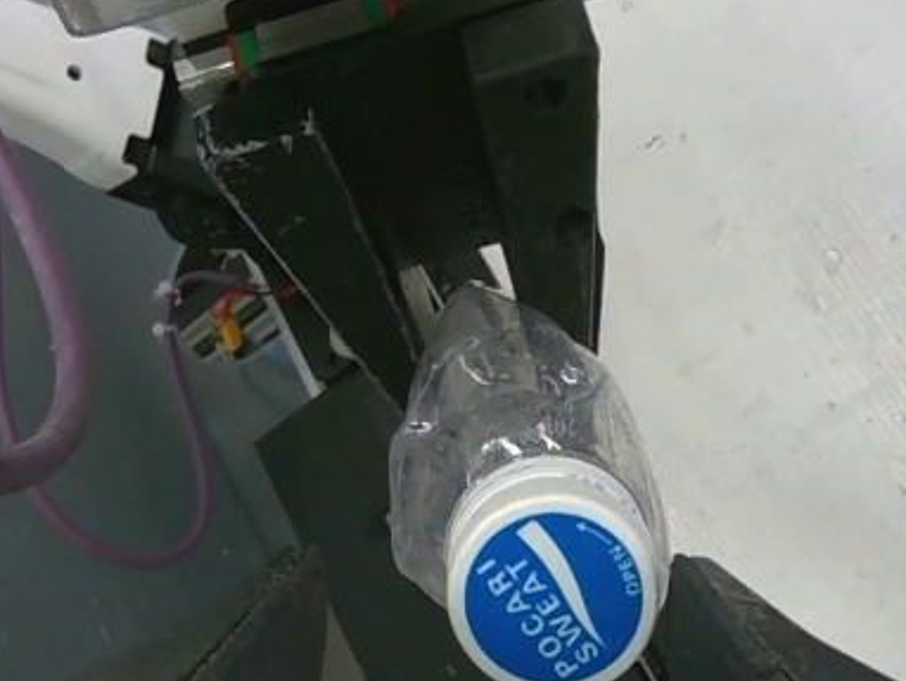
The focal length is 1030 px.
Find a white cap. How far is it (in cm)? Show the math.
Position in the image: (558, 582)
Opposite edges: (449, 576), (665, 576)
Span in pixels = 665 - 449 = 216 px
Real span ≈ 2.9 cm
Distance from the camera = focal length · real span / span in pixels = 1030 · 2.9 / 216 = 13.8 cm
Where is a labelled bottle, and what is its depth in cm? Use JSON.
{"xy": [530, 523], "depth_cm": 13.6}
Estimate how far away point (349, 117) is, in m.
0.187
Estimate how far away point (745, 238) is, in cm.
51.0
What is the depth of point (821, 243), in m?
0.496
